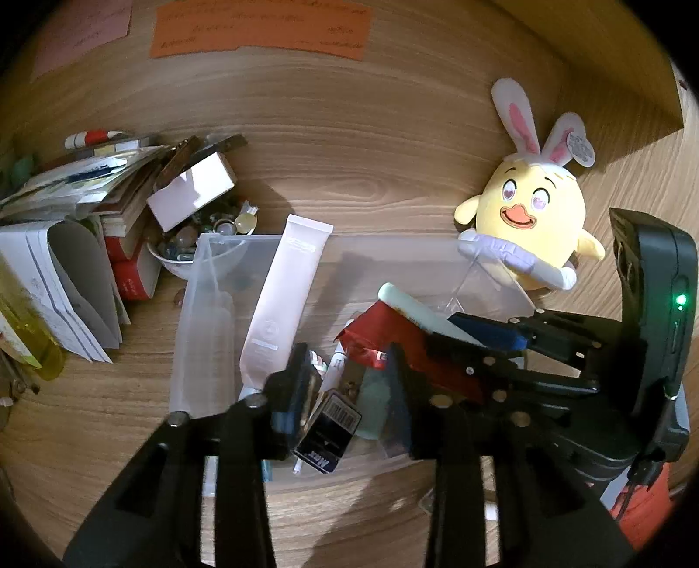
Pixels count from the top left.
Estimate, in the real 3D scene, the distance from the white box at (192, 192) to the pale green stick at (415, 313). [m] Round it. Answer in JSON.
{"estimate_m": 0.19}
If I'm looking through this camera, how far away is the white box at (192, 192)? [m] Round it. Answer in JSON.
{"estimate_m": 0.18}
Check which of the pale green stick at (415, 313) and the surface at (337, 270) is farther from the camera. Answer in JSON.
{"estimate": "surface at (337, 270)"}
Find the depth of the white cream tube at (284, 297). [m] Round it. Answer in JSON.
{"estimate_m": 0.17}
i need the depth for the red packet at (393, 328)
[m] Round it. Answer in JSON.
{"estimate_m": 0.19}
